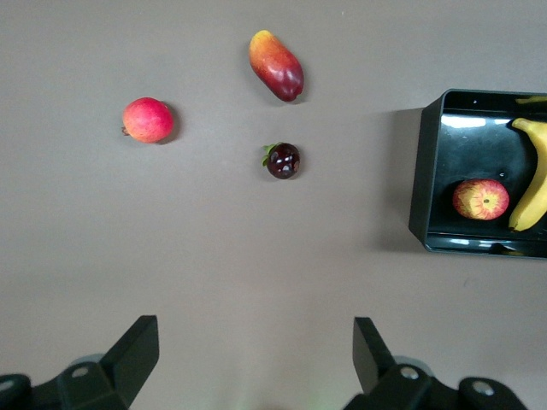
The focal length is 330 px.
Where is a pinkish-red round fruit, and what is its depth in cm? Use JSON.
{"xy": [147, 117], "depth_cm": 53.6}
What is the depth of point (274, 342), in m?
0.656
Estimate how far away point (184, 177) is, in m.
0.615
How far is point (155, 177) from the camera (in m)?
0.619
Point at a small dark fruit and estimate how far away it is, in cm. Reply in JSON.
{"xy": [282, 158], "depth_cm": 54.8}
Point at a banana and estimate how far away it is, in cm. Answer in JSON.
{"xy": [531, 208], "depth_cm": 54.3}
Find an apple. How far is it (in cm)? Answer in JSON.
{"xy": [479, 198], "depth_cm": 52.1}
